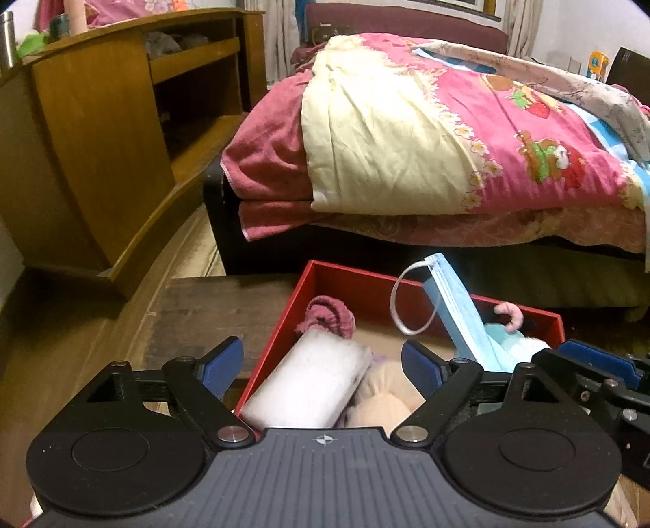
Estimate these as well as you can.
Is distance camera to the surface at (x=474, y=115) smaller than 140 millimetres? Answer: no
Measure the straight-line distance from the surface at (x=153, y=335) to the surface at (x=401, y=295). Answer: roughly 299 millimetres
How far away does the surface at (x=174, y=209) sit from the point where this was shot? Answer: roughly 784 millimetres
What's the depth of the surface at (x=356, y=441) in this frame? Answer: roughly 57 millimetres
Checking: how far is the surface at (x=153, y=335) from my camera right now? Answer: roughly 333 millimetres
What's the depth to the surface at (x=190, y=145)? Answer: roughly 978 millimetres
